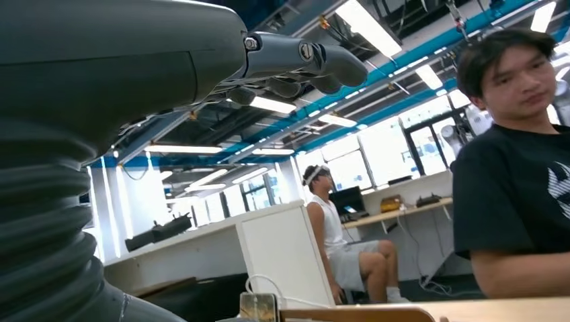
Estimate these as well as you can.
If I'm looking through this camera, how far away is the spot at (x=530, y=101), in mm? 677 millimeters.
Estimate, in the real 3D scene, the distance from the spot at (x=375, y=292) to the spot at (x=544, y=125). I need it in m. 1.517 meters.
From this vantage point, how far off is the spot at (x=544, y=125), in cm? 70.0 centimeters.
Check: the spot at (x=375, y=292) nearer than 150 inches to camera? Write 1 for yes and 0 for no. 1
